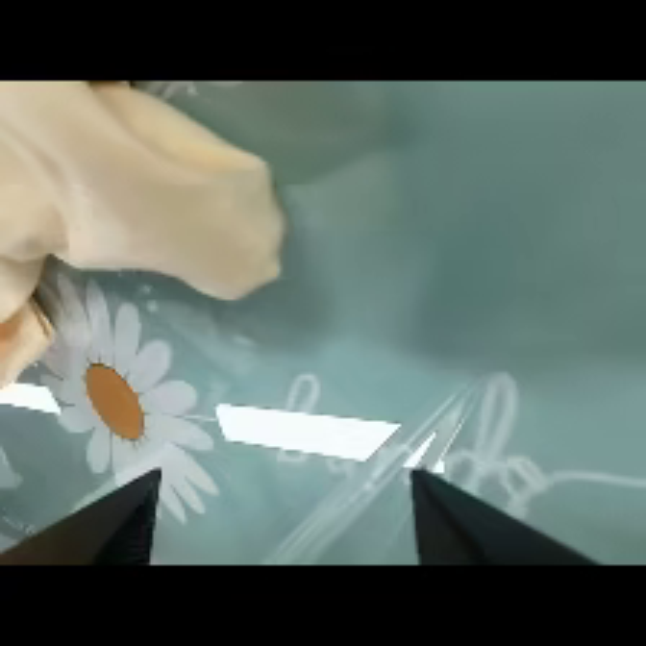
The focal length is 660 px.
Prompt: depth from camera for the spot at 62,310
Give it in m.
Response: 0.298

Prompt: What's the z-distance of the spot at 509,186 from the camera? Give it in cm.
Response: 14.9

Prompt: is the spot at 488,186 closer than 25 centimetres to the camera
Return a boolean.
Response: True

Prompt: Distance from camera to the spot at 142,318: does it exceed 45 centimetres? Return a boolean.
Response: False

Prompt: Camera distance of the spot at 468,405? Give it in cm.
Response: 18.4

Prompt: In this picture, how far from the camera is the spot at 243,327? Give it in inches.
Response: 9.0

